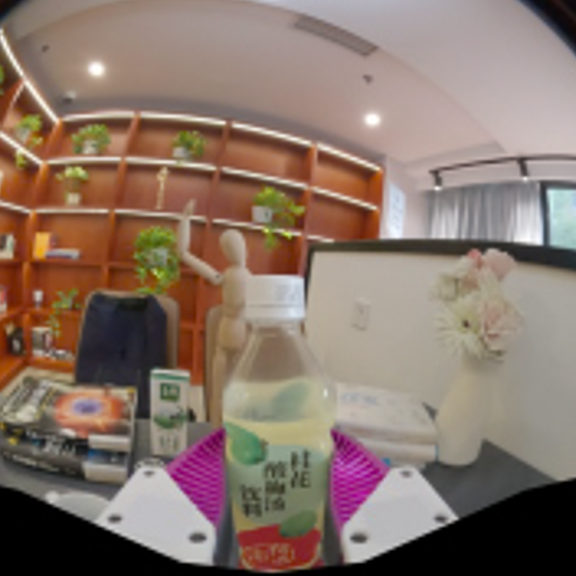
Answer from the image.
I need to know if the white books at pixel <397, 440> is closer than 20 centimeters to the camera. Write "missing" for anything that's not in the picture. no
